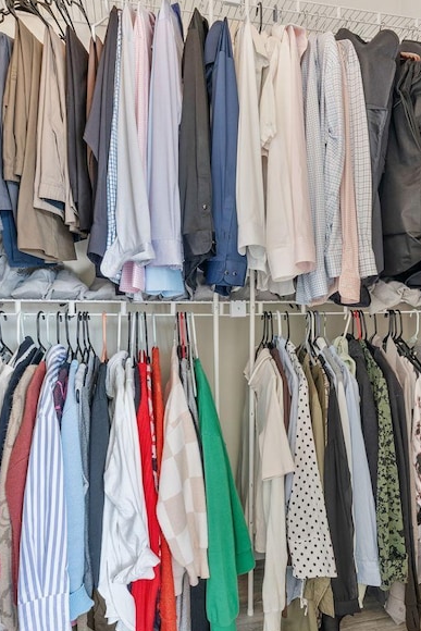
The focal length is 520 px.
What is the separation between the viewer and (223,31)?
1587mm

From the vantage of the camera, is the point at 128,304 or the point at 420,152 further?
the point at 128,304

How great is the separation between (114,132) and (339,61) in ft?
2.55

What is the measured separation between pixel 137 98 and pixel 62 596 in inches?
55.8

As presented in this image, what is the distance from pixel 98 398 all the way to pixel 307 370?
677 mm

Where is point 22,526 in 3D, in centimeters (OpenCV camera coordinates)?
(-51, 57, 144)

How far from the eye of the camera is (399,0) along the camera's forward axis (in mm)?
2437

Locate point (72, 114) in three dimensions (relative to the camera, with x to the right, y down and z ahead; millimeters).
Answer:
(-414, -607, 1612)

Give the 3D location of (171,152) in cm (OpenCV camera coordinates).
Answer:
(-11, -47, 152)

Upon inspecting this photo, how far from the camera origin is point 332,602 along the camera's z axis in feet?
5.15

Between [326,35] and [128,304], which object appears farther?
[128,304]

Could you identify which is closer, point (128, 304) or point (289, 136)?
point (289, 136)

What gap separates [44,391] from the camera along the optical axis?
59.7 inches

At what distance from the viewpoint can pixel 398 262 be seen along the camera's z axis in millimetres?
1779

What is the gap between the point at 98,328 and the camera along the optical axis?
2124 millimetres

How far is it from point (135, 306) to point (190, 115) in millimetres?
852

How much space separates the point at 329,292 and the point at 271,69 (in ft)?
2.40

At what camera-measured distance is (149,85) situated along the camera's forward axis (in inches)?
61.9

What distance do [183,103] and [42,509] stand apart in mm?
1217

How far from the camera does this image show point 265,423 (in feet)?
5.27

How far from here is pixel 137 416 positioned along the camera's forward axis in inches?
62.0
